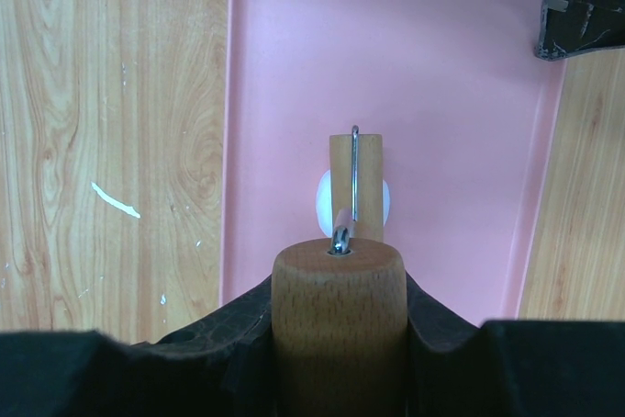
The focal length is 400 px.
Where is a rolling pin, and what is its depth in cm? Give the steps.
Pixel: (339, 277)
Edges: (271, 284), (404, 282)
Size in the image = sqrt((404 - 271)^2 + (284 - 282)^2) = 133 px
Actual size: about 3.1 cm
Distance from the camera = focal length * actual size / size in the image = 400 * 3.1 / 133 = 9.3 cm
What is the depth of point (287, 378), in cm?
9.0
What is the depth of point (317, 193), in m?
0.27
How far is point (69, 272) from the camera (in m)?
0.25
